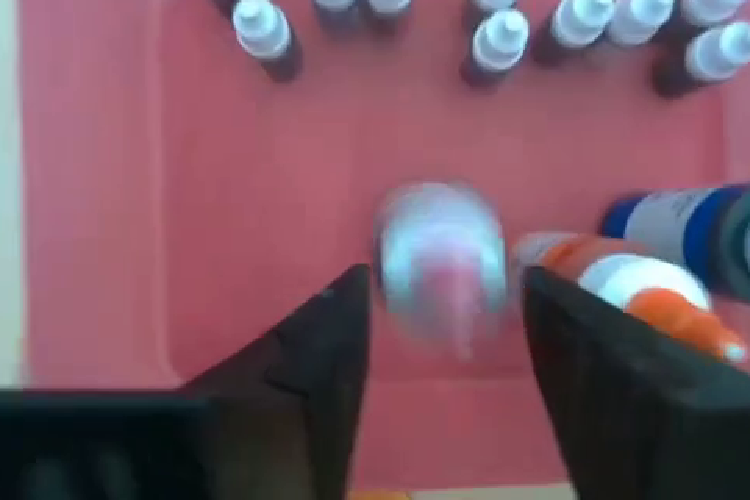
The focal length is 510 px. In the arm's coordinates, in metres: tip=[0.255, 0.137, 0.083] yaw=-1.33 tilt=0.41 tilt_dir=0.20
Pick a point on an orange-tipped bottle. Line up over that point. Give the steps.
Orange-tipped bottle: at (646, 286)
Spot straight below the gripper: (446, 304)
Error right in the image ≈ 0.044 m
Error up in the image ≈ 0.004 m
Image right, in the arm's axes = (cos(yaw), sin(yaw)) = (cos(-1.33), sin(-1.33)) = (0.238, -0.971)
Image up, in the arm's axes = (-sin(yaw), cos(yaw)) = (0.971, 0.238)
Move = error right × image right + error up × image up = 0.044 × (0.238, -0.971) + 0.004 × (0.971, 0.238) = (0.014, -0.042) m
New position = tip + move = (0.255, 0.137) + (0.014, -0.042) = (0.269, 0.095) m
Distance to move = √(0.014² + (-0.042)²) = 0.044 m
Lined up before the move (within 0.02 m)? 0.044 ≥ 0.02, so no
